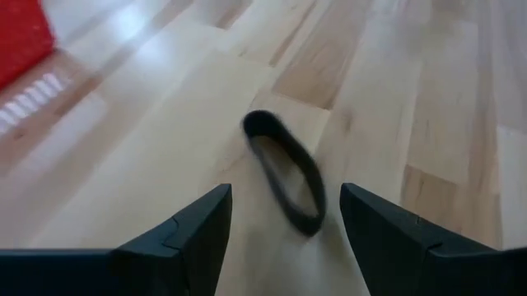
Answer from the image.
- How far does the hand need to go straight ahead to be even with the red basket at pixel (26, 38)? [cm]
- 7 cm
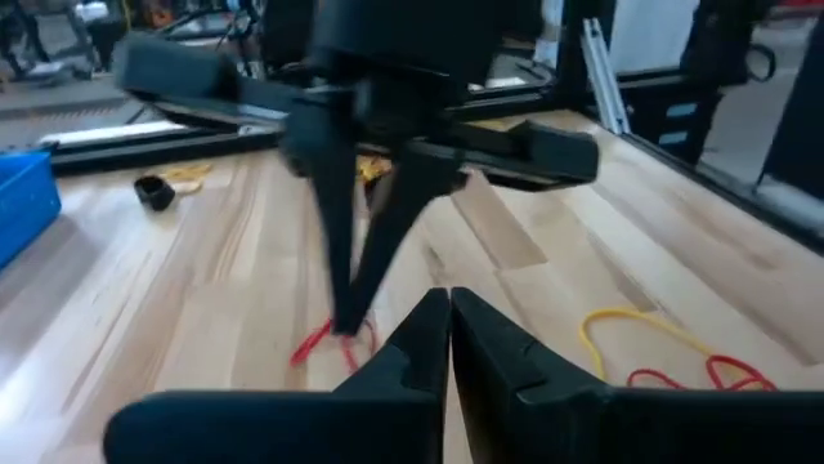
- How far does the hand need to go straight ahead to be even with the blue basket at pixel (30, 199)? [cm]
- 27 cm
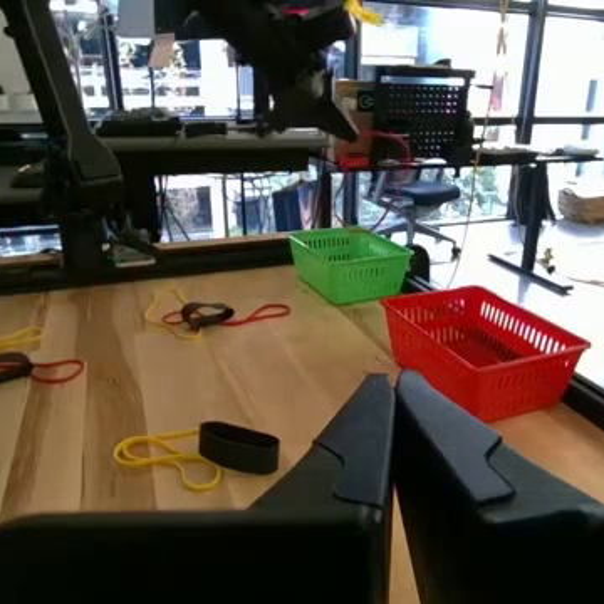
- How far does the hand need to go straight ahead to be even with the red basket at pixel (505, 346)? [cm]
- 36 cm
